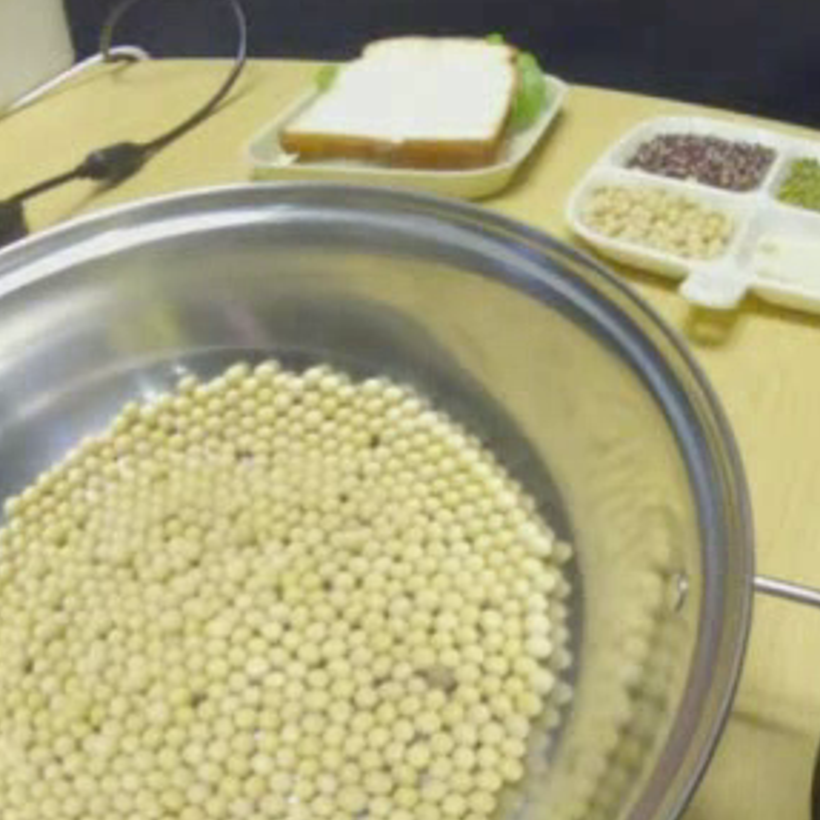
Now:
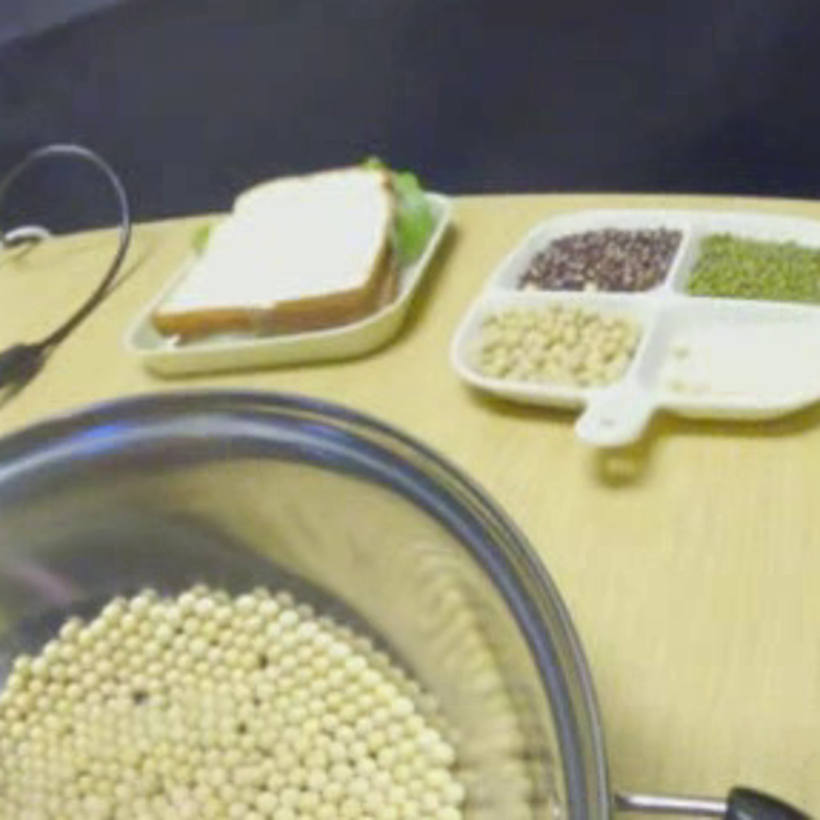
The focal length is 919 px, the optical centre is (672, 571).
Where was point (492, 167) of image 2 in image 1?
[601, 66]
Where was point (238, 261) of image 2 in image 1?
[366, 99]
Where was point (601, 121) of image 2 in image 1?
[708, 44]
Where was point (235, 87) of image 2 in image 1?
out of view
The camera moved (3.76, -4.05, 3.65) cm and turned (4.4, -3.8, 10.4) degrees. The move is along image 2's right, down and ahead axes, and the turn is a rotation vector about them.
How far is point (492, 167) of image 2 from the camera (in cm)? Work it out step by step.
Same point in image 1: (601, 66)
Lens distortion: too large to triangulate
Depth by eye ≈ 58.5 cm
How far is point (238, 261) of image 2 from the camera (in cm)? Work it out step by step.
Same point in image 1: (366, 99)
Lens distortion: too large to triangulate
Depth by eye ≈ 39.1 cm
